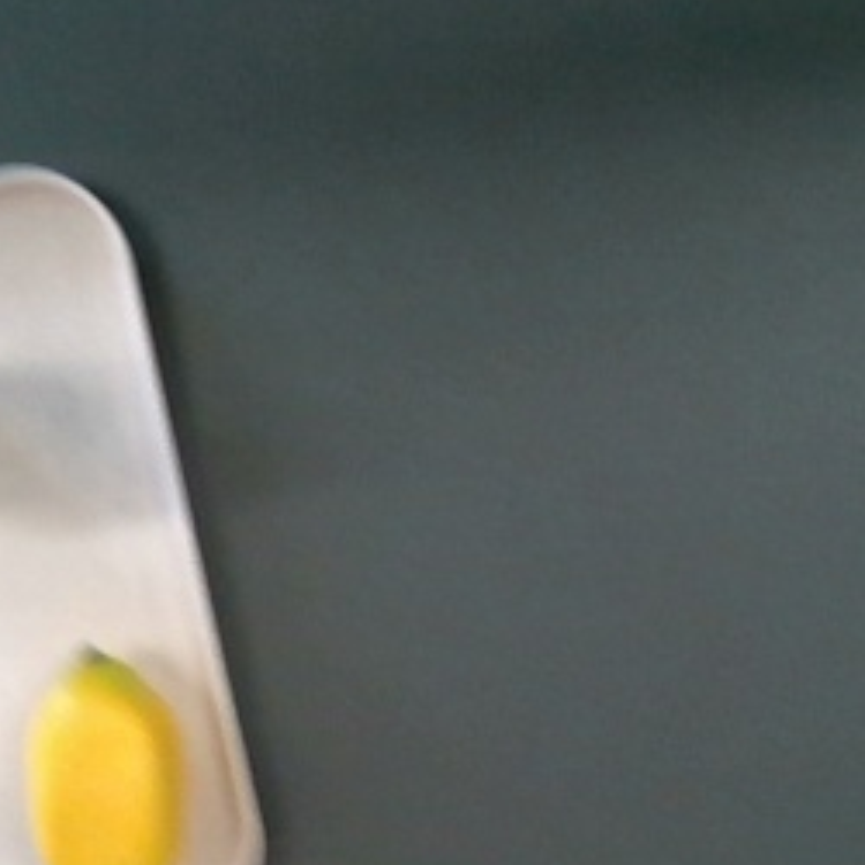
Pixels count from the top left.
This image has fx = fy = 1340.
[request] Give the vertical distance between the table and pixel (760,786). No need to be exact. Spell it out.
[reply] zero millimetres
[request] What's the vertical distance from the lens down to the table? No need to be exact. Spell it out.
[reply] four hundred sixty-one millimetres
